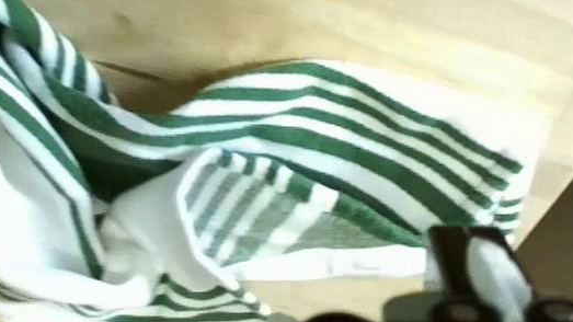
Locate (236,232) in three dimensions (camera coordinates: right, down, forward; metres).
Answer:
(-0.024, 0.035, 0.385)

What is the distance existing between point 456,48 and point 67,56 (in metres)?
0.172

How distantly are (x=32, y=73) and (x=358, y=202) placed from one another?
0.160 metres

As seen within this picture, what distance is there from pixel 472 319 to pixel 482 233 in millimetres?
40

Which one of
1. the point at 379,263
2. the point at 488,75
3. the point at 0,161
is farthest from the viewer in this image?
the point at 379,263

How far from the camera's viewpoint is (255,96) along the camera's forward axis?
36.4cm

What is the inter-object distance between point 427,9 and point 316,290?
0.180 meters

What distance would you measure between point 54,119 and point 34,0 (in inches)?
2.02

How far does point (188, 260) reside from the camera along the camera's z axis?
0.367m

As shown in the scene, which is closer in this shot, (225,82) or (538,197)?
(225,82)

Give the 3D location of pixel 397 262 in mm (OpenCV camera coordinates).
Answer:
(59, 54, 426)

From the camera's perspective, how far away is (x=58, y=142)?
0.341 meters

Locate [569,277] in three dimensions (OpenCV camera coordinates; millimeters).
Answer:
(350, 145, 977)

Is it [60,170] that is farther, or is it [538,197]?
[538,197]

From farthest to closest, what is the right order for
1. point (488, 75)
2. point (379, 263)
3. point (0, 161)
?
point (379, 263), point (488, 75), point (0, 161)

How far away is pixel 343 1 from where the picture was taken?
1.154 ft

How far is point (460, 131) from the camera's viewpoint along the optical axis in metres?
0.372

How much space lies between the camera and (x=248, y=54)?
36.5 cm

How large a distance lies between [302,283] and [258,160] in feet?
0.348

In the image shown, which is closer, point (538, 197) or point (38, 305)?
point (38, 305)

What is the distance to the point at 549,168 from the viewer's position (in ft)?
1.359

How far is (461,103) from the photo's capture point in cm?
38.1

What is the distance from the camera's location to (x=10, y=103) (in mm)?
317
